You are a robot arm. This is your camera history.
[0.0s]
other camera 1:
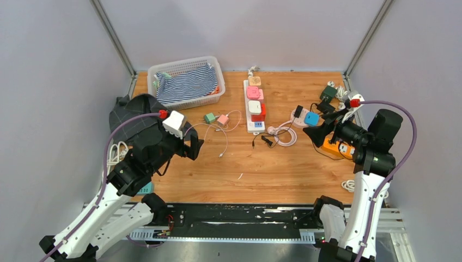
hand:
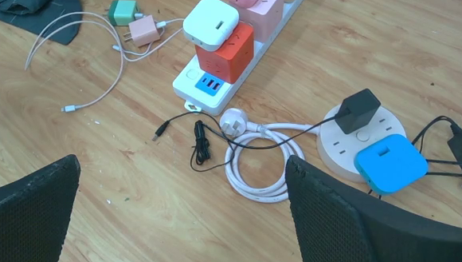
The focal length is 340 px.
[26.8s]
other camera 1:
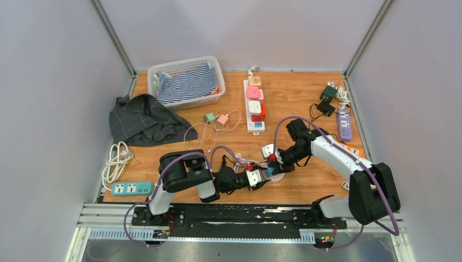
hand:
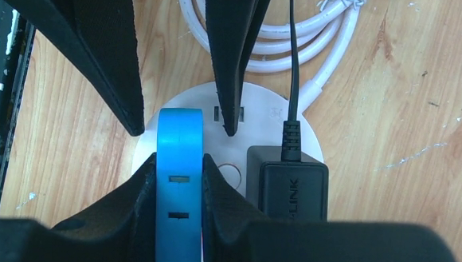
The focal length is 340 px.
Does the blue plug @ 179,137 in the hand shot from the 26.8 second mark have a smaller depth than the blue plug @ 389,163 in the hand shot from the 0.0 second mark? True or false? True.
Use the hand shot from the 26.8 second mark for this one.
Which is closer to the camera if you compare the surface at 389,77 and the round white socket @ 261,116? The round white socket @ 261,116.
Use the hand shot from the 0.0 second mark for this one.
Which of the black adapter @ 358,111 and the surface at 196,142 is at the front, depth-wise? The black adapter @ 358,111.
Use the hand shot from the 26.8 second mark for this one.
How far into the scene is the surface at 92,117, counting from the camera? Approximately 200 mm.
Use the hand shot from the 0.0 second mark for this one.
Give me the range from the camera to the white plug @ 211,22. Approximately 429 mm.
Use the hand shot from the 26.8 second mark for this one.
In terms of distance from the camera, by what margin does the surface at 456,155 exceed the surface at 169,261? Approximately 98 mm.
